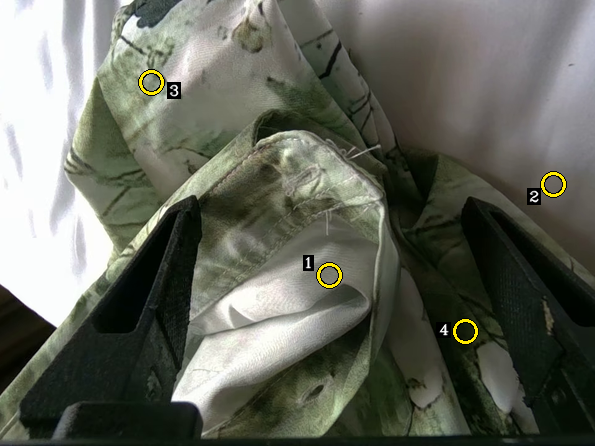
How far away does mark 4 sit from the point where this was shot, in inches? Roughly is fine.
About 5 inches.
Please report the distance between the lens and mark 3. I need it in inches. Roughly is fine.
It's roughly 5 inches from the lens.
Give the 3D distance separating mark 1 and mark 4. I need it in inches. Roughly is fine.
I'd say 2 inches.
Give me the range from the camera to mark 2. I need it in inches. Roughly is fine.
Looks like 5 inches.
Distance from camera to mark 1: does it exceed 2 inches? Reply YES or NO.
YES
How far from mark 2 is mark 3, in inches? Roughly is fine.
Somewhere around 5 inches.
